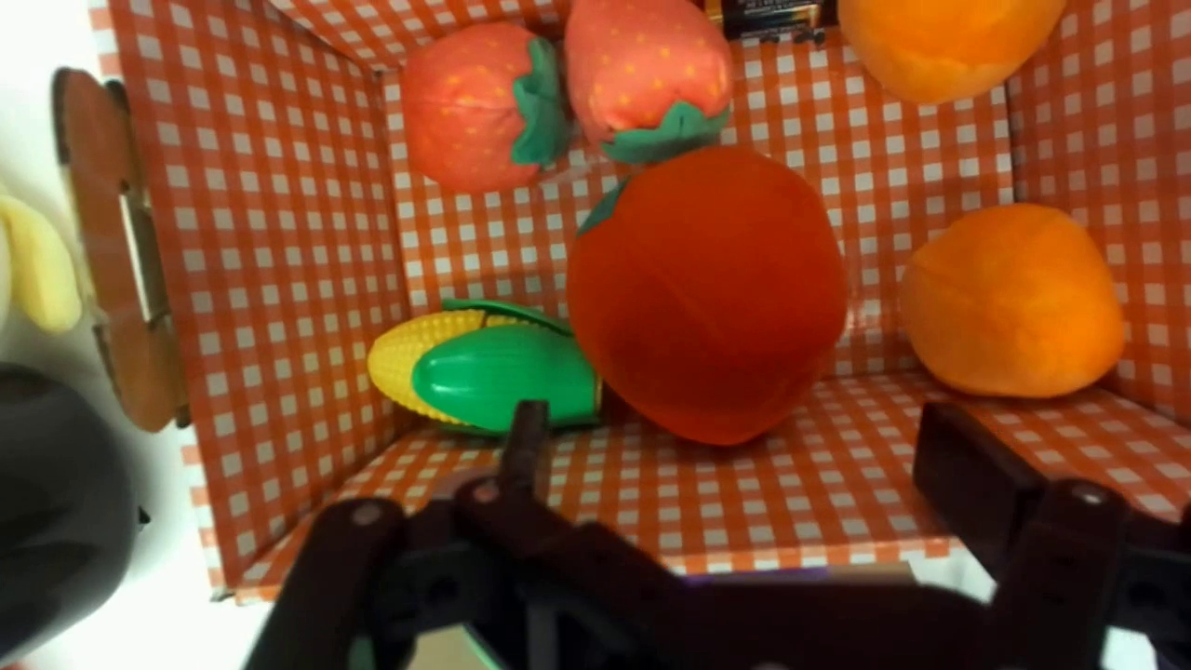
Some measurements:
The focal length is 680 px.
For the big red plush, the width is 68 mm.
Of the pair the corn plush toy and the big red plush, the one farther out is the corn plush toy.
In camera coordinates, the red-checked basket has a depth of 195 mm.
